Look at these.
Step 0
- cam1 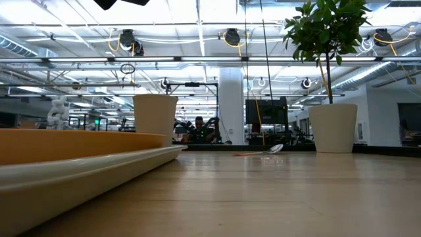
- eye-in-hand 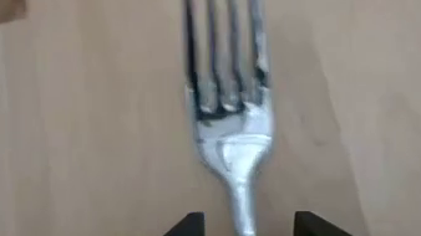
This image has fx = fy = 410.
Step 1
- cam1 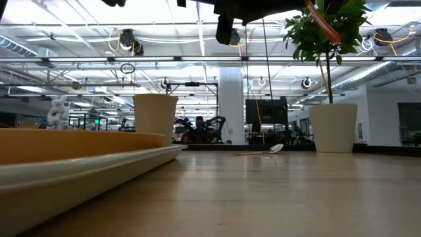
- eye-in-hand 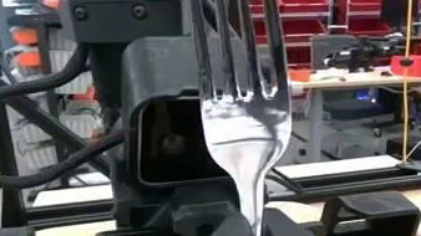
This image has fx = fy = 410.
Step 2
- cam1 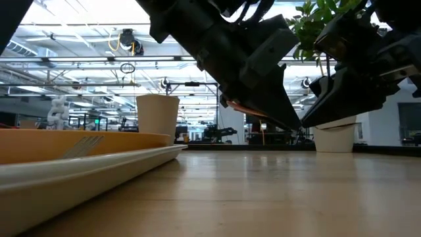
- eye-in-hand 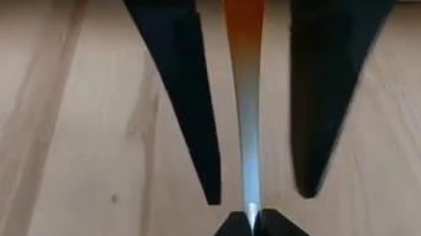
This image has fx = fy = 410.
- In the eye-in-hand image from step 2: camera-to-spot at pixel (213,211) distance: 0.160 m.
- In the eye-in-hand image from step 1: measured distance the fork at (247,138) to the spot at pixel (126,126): 0.055 m.
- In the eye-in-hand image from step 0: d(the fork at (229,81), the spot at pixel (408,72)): 0.059 m.
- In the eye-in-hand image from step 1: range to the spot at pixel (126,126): 0.143 m.
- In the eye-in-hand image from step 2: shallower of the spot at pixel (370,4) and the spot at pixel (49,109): The spot at pixel (370,4).
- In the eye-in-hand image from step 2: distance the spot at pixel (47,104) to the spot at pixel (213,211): 0.095 m.
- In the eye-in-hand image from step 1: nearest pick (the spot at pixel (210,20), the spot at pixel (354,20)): The spot at pixel (210,20).
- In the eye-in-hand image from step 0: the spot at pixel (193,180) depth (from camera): 0.127 m.
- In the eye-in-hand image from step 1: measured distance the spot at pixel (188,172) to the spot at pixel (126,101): 0.036 m.
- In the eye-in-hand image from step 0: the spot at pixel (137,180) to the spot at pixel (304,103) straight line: 0.060 m.
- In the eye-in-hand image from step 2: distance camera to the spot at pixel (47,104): 0.192 m.
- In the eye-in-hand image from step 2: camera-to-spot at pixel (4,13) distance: 0.232 m.
